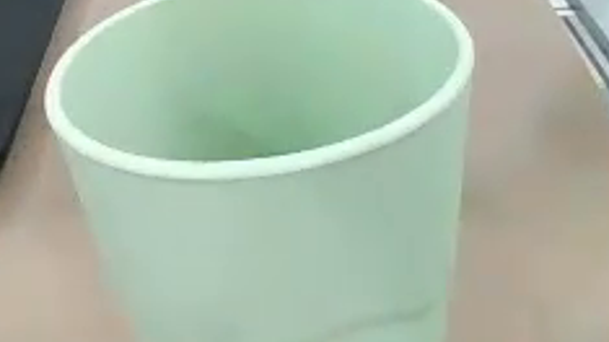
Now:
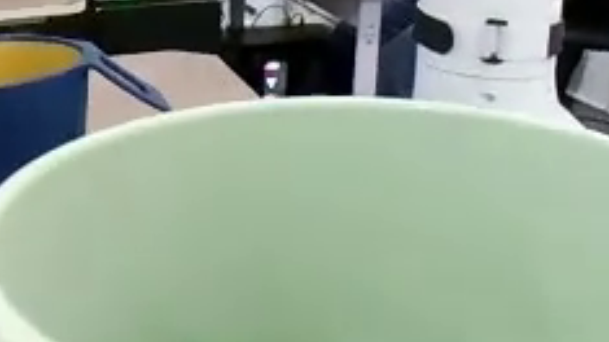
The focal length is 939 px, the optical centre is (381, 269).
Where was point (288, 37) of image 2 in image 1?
out of view
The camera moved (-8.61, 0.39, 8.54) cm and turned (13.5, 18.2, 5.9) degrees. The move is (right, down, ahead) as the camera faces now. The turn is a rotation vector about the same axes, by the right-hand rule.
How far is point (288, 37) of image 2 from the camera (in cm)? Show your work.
Match in image 1: out of view, so can't triangulate
Depth ≈ 271.7 cm
